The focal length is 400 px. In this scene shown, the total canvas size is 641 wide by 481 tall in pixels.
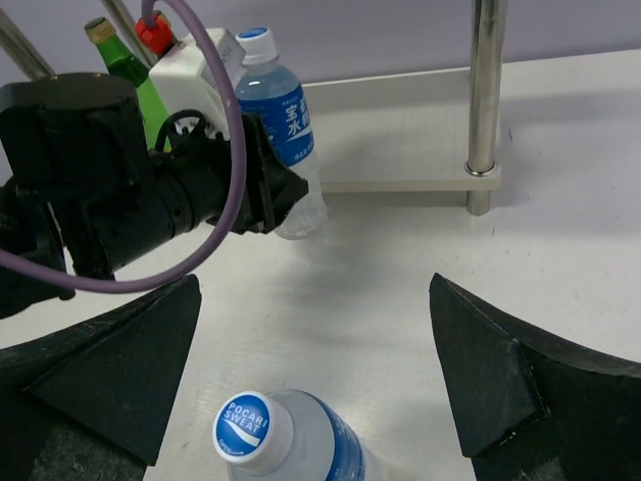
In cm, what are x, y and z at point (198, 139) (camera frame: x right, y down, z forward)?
(-9.2, -7.6, 30.3)

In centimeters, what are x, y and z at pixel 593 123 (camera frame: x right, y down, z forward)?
(33.8, -14.5, 48.5)

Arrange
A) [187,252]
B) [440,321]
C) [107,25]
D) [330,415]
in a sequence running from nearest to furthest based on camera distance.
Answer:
[440,321] < [330,415] < [107,25] < [187,252]

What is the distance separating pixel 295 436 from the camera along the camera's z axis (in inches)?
7.06

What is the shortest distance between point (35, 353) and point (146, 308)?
0.033 meters

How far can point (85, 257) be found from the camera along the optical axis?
0.245 meters

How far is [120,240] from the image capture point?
0.822 feet

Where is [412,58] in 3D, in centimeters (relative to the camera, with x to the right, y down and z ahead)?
(14.8, -29.2, 63.6)

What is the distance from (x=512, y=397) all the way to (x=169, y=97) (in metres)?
0.290

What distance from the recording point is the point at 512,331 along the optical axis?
91 mm

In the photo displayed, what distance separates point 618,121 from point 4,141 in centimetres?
59.6

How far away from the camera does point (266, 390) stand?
39.2cm

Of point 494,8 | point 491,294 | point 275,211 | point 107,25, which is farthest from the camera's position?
point 107,25

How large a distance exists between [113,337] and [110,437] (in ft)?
0.075

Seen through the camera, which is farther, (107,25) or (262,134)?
(107,25)

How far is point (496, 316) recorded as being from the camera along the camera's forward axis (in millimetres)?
102

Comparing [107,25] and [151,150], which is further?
[107,25]

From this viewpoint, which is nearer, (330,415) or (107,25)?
(330,415)

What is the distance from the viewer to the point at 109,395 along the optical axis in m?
0.091

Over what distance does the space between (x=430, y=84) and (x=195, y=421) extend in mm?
475

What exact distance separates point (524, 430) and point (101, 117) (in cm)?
22.1

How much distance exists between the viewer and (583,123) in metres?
0.490

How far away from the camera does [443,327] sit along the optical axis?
12.9cm
